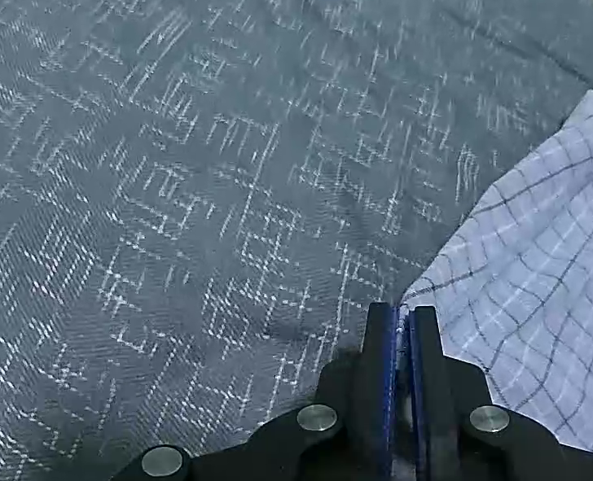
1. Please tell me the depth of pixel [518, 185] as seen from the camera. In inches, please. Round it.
8 inches.
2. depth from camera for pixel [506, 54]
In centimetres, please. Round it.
26 centimetres.
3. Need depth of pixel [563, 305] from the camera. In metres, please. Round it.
0.18 metres.
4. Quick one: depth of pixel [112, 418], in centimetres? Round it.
12 centimetres.
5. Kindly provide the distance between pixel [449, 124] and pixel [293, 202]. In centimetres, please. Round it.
9 centimetres.
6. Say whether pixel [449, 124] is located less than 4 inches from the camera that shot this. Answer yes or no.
No.
